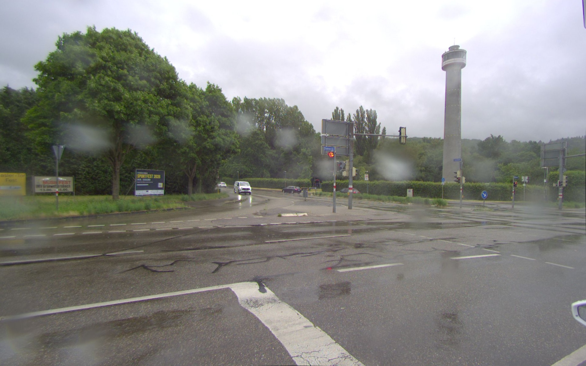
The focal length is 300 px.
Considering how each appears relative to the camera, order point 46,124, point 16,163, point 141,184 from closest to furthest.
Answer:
point 46,124 < point 141,184 < point 16,163

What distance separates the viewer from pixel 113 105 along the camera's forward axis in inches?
684

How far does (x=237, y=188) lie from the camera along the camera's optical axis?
47.9m

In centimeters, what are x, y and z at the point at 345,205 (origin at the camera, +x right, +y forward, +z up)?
(380, 2257, -144)

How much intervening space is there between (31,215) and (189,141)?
16.1 meters

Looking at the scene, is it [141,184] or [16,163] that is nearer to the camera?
[141,184]

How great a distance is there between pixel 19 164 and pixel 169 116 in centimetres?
2614

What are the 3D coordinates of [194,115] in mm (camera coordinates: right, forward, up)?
(-10886, 32574, 7302)

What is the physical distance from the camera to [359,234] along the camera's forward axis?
9259mm

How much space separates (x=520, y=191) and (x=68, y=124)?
58.6 meters

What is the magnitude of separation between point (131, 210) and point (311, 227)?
405 inches

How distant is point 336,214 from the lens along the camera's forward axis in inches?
620

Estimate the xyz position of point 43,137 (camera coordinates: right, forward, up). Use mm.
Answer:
(-15023, 17903, 2735)

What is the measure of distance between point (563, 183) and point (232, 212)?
146ft

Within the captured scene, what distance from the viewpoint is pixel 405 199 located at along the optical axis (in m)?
32.8

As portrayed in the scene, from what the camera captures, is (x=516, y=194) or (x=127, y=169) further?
(x=516, y=194)

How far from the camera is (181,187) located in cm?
4189

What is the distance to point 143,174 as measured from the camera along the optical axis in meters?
25.7

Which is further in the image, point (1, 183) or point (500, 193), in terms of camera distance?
point (500, 193)

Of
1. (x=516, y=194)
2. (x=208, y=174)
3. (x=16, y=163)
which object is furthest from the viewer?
(x=516, y=194)

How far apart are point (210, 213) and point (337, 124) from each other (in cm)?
1150

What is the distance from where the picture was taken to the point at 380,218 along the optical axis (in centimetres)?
1460

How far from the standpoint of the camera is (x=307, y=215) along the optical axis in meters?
14.5
